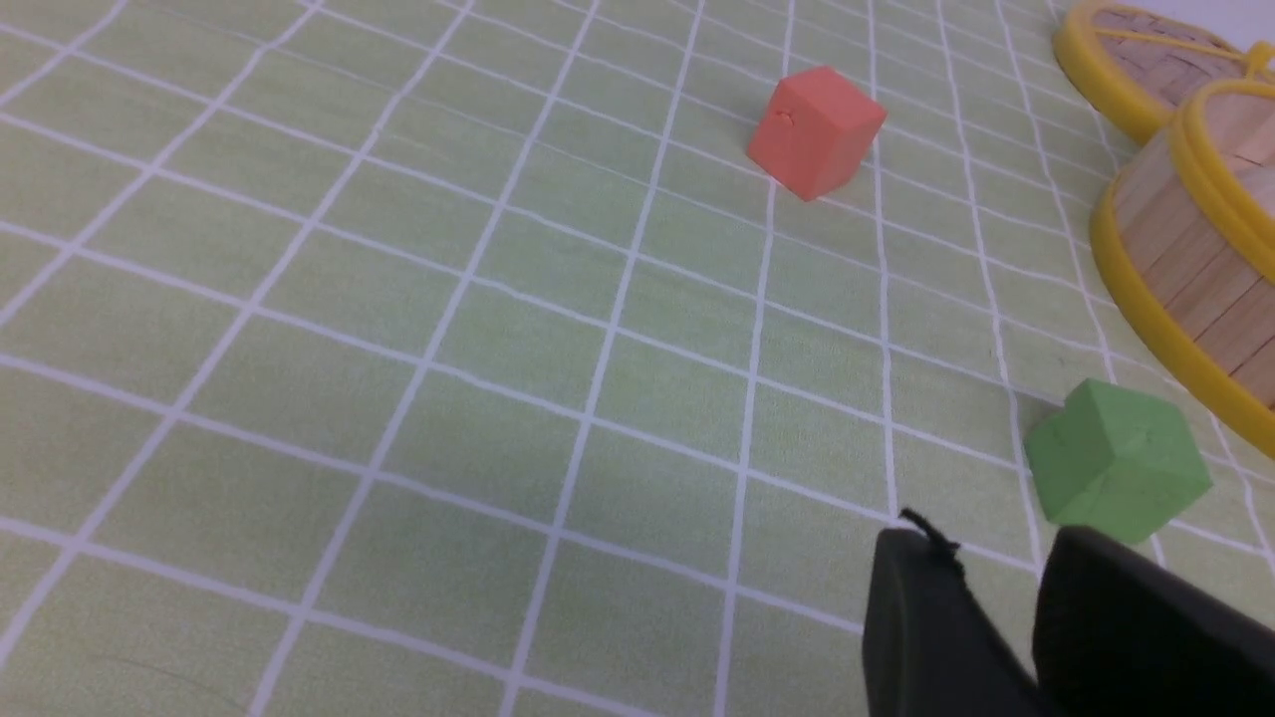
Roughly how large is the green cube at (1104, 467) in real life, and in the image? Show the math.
True size ≈ 5.6 cm
Edge pixels: (1044, 514), (1179, 411)
Size in the image = √((1179 - 1044)² + (514 - 411)²) = 170 px
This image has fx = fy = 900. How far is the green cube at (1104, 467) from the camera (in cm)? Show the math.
Distance from the camera = focal length · true size / size in the image = 900 · 5.6 / 170 = 29.6 cm
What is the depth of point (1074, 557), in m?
0.106
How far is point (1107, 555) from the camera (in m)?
0.106
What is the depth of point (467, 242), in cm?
30.4
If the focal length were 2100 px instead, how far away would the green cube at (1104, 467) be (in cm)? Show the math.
Distance from the camera = focal length · true size / size in the image = 2100 · 5.6 / 170 = 69.2 cm
